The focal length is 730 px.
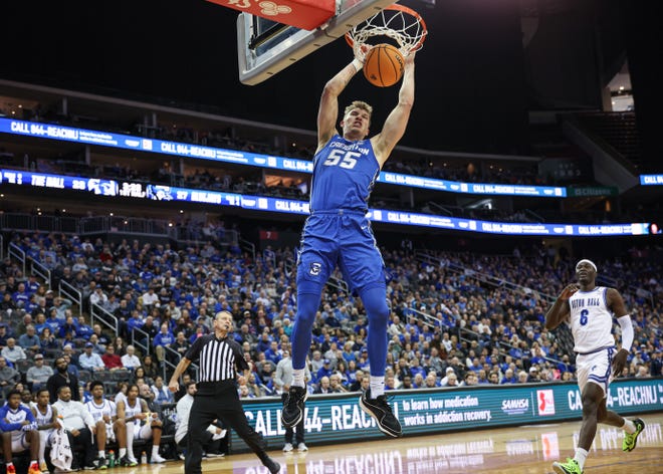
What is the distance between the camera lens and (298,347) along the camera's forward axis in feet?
17.7

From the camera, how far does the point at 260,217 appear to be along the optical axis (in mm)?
34375

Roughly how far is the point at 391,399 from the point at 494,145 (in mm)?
29342

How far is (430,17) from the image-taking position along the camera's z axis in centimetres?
4016

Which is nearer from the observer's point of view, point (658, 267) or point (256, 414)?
point (256, 414)

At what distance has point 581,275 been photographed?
8641mm

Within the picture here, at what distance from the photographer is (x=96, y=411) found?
12.8m

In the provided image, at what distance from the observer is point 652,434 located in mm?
13555

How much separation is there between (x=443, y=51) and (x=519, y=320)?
19459 mm

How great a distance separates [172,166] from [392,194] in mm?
14035

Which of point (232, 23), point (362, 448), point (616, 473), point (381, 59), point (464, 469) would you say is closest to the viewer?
point (381, 59)

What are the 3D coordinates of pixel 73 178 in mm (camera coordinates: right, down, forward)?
(-9467, -2159, 26938)

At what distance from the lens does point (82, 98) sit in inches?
1192

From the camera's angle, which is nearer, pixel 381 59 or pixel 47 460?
pixel 381 59

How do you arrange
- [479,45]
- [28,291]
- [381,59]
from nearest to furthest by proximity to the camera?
[381,59], [28,291], [479,45]

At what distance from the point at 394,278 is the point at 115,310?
13501 millimetres

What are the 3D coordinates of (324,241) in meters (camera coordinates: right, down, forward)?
(-0.05, 0.03, 5.34)

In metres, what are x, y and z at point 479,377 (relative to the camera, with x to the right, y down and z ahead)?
(4.22, 3.99, 20.86)

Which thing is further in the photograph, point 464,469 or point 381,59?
point 464,469

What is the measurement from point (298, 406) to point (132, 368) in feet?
36.4

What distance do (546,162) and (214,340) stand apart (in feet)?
132

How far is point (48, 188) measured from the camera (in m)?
26.7

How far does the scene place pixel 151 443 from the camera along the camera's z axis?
13.5 metres
